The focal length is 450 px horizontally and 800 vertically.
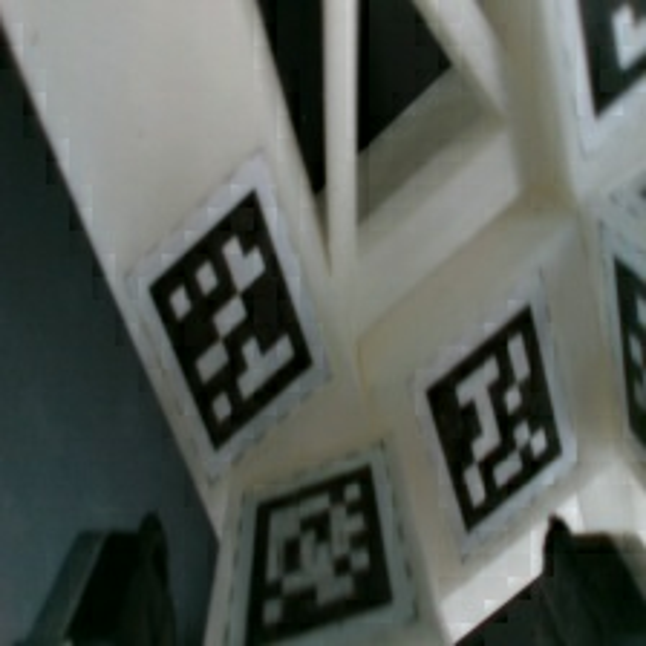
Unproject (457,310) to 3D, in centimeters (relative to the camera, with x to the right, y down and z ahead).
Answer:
(2.3, -0.1, 8.0)

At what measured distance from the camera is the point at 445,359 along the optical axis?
0.081m

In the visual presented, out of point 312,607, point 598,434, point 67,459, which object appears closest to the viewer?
point 312,607

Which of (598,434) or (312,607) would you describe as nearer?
(312,607)

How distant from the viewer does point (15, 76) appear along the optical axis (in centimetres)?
15.4

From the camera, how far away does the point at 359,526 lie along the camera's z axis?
71 millimetres

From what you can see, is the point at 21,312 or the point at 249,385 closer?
the point at 249,385

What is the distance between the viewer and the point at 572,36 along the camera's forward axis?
70 mm

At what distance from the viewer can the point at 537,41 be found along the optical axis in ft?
0.239

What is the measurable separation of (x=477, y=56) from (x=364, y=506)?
47 millimetres

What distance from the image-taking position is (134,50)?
6.6 centimetres

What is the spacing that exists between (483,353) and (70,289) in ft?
0.502

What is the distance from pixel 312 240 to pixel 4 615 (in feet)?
0.658

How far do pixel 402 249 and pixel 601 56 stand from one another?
35 millimetres

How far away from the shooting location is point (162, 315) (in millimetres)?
75

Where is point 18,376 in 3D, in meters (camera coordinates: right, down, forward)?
(-0.119, 0.012, 0.176)

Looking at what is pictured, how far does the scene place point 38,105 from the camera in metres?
0.067

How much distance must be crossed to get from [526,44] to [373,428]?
0.147 ft

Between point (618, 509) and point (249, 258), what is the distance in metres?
0.081

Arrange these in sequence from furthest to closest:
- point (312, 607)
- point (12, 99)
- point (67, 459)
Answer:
point (67, 459) → point (12, 99) → point (312, 607)

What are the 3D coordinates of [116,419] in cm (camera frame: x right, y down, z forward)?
(-8.4, 2.3, 18.3)

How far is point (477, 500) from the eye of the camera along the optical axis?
87 millimetres

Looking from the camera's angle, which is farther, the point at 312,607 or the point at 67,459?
the point at 67,459
